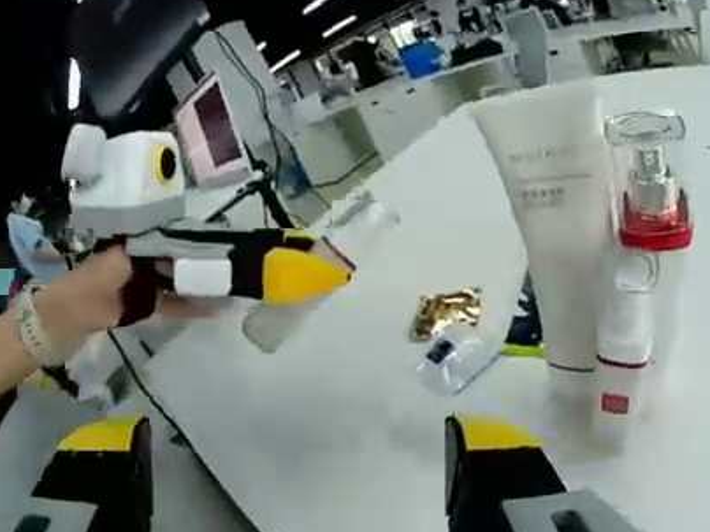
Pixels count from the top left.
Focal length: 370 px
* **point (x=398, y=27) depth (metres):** 4.72
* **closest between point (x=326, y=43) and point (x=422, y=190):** point (x=422, y=190)
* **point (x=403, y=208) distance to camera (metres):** 0.60
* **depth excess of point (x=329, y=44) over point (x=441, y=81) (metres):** 2.38
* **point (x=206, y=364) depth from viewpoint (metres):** 0.45
